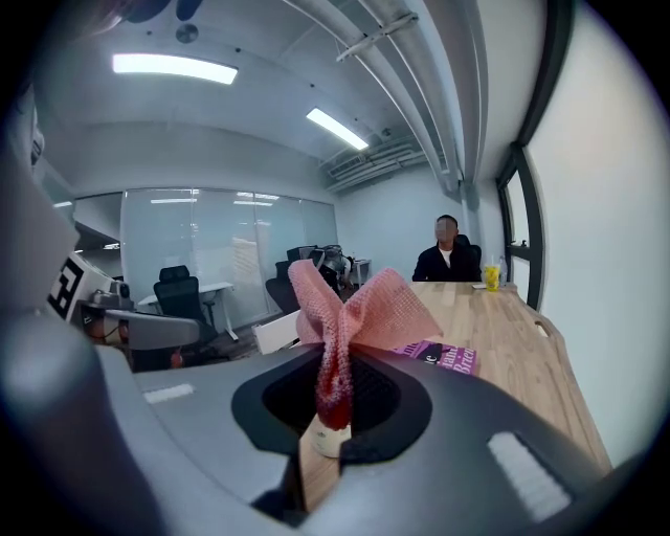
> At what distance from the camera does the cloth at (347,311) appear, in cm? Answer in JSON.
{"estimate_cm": 10.6}
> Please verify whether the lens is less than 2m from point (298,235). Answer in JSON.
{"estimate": false}
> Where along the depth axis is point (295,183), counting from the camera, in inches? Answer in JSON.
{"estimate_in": 128.1}
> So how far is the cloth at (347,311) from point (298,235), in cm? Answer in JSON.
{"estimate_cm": 345.7}
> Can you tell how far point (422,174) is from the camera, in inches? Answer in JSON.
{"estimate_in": 109.4}
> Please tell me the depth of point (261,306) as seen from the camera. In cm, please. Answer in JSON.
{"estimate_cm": 266.8}
